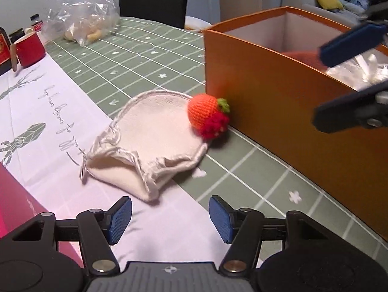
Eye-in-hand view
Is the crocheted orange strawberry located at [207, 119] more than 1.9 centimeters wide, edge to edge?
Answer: Yes
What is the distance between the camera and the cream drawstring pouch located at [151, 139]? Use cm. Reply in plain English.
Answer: Roughly 26.9 centimeters from the viewpoint.
